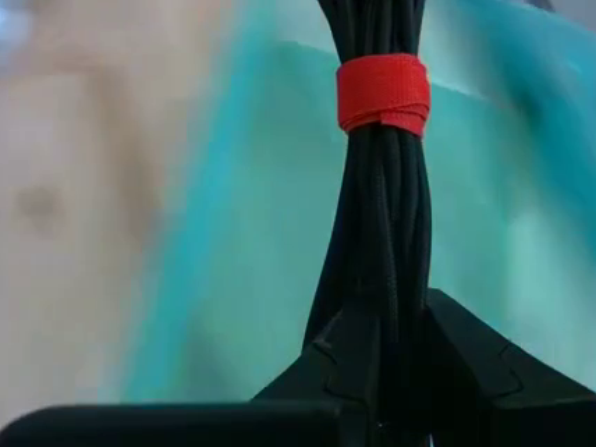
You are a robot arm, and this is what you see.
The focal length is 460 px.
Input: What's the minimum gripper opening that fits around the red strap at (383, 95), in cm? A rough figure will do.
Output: 2 centimetres
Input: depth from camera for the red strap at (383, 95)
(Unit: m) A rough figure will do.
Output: 0.10 metres
